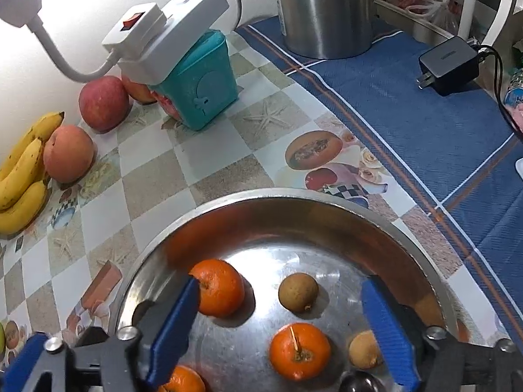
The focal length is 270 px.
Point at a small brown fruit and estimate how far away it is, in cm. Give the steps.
Location: (298, 290)
Edge pixels: (287, 309), (308, 274)
Apparent size = √((308 - 287)² + (309 - 274)²) = 41 px
True size ≈ 2.6 cm
Distance from the camera = focal length · true size / apparent size = 270 · 2.6 / 41 = 17.1 cm
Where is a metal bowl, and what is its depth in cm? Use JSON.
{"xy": [271, 234], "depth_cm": 19.8}
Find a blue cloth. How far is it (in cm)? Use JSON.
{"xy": [434, 142], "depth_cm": 22.5}
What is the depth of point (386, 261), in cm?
16.8
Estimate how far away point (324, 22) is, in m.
0.27
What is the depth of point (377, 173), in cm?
21.8
